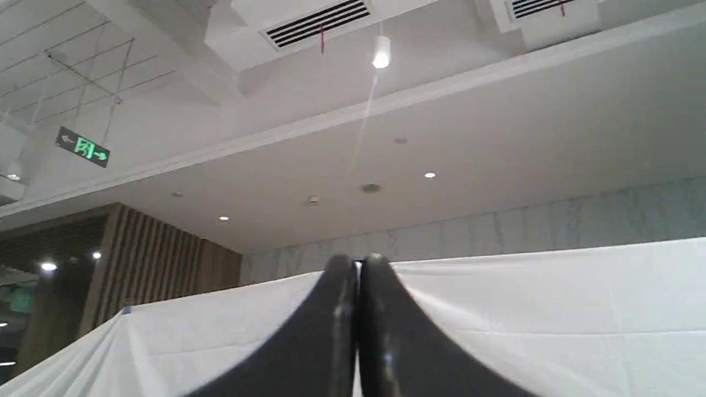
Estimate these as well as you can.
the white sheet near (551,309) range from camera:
1.30 metres.
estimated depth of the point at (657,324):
1.17 metres.
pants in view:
No.
